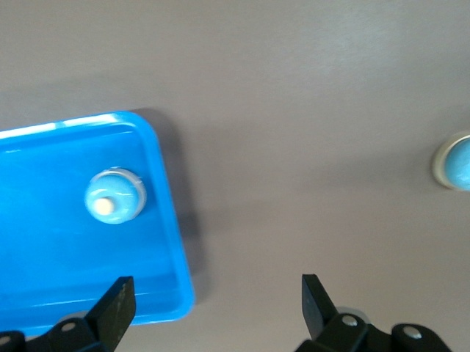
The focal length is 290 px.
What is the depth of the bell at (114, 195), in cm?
33.2
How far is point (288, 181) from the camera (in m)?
0.33
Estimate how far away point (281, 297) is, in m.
0.38
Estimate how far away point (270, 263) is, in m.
0.36
